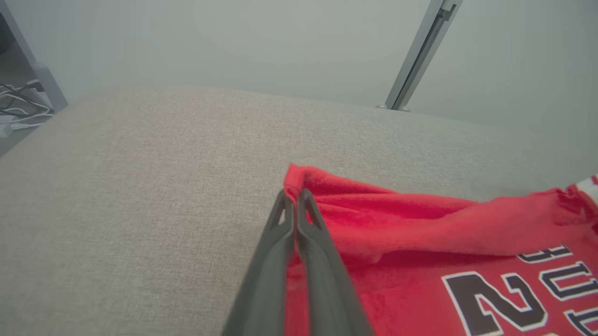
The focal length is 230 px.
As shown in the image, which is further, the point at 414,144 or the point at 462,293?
the point at 414,144

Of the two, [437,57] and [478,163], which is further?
[437,57]

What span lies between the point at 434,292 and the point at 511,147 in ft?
1.033

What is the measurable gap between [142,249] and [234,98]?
0.231 meters

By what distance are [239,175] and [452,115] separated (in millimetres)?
726

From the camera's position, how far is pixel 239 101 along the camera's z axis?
31.2 centimetres

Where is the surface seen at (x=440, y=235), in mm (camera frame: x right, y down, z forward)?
(103, 41, 166)

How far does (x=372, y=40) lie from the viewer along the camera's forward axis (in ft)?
1.751

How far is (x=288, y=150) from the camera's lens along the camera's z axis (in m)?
0.246

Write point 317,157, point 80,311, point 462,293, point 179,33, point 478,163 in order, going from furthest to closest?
point 179,33, point 478,163, point 317,157, point 462,293, point 80,311

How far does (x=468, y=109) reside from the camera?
0.671 meters

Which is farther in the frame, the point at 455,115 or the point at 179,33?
the point at 455,115

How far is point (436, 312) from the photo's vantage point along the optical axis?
0.493ft

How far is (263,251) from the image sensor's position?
71 mm

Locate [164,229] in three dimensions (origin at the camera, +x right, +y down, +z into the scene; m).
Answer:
(-0.099, 0.037, 0.167)

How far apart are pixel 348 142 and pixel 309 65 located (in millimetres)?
386

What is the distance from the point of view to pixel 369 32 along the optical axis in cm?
52.1

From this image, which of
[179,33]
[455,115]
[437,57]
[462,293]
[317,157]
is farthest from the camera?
[455,115]

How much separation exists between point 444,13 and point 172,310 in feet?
2.340

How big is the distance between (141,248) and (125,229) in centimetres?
2.2

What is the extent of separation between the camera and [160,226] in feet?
0.553

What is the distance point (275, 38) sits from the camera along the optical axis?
1.725 feet

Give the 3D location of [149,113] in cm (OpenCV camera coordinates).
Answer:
(-17.7, -7.9, 26.8)
